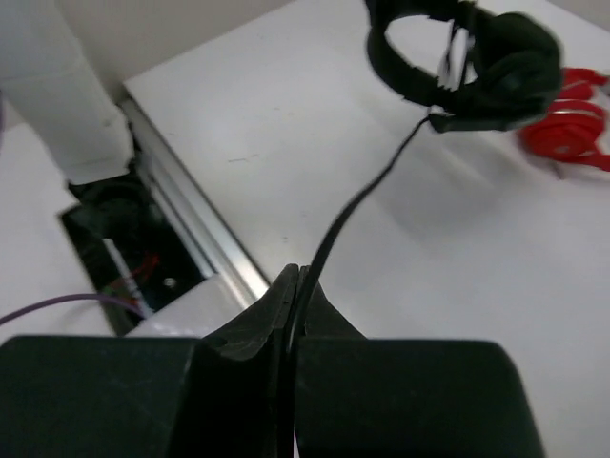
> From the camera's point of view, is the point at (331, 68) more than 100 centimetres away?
Nope
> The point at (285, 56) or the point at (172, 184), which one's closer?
The point at (172, 184)
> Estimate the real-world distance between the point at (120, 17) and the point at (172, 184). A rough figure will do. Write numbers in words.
Twenty-seven centimetres
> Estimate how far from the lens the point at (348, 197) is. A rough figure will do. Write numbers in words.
Forty-eight centimetres
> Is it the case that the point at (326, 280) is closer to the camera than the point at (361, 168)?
Yep
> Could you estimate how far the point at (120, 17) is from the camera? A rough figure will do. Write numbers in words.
Fifty-four centimetres
